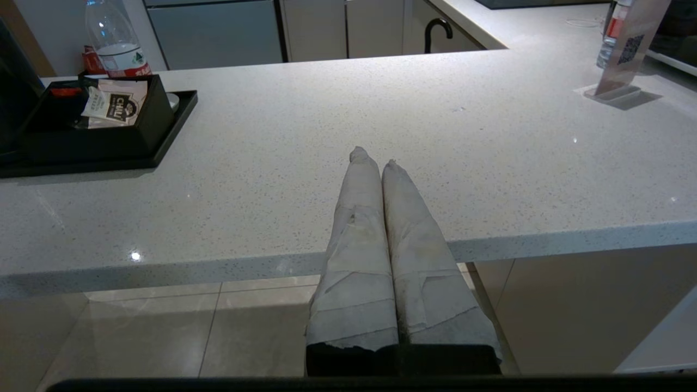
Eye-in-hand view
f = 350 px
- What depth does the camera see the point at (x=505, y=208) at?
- 15.8 inches.
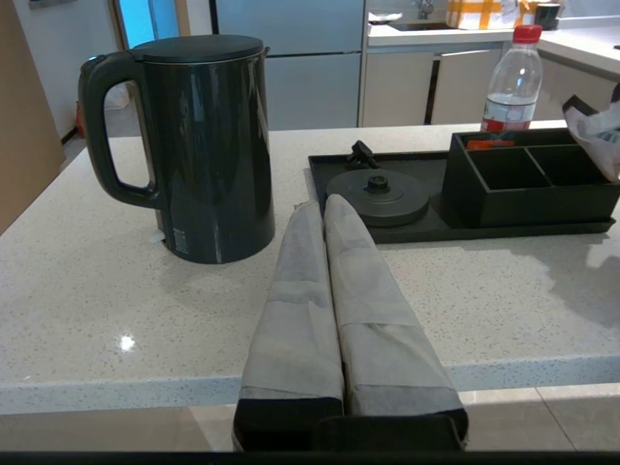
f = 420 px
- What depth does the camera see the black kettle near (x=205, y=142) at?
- 16.4 inches.
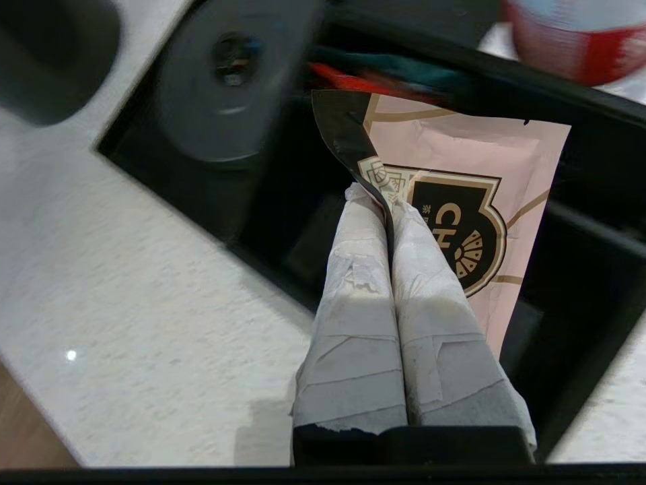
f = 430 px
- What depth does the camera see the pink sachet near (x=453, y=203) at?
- 5.0 inches.
